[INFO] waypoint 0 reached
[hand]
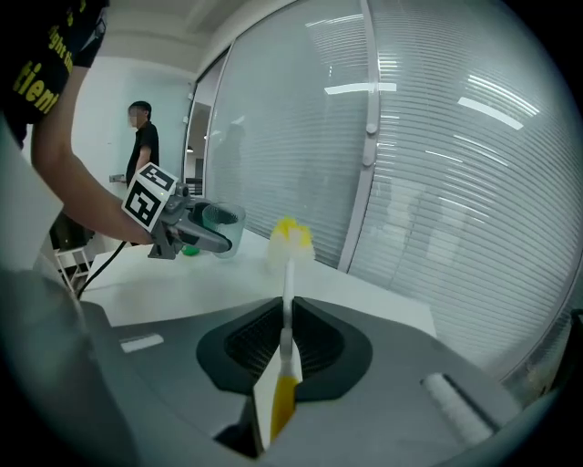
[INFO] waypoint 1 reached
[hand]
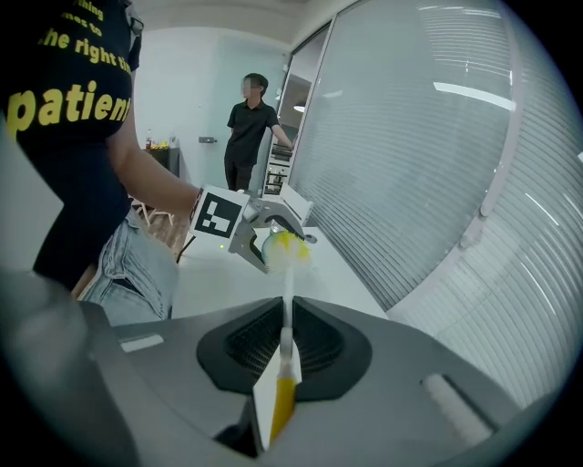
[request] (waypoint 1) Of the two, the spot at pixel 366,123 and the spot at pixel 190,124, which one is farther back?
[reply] The spot at pixel 190,124
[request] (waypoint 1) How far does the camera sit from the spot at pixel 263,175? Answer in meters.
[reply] Roughly 1.949 m
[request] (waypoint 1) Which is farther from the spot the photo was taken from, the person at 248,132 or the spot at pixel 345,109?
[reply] The person at 248,132
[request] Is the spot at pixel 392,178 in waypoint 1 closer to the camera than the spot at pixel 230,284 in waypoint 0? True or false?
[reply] False
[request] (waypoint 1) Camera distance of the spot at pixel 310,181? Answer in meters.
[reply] Roughly 0.883 m
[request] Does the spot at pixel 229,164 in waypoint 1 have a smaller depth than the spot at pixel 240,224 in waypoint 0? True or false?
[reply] False
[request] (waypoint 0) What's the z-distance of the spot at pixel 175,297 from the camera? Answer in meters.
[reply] Roughly 0.214 m
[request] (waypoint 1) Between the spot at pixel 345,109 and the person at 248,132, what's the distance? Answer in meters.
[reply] Roughly 0.938 m
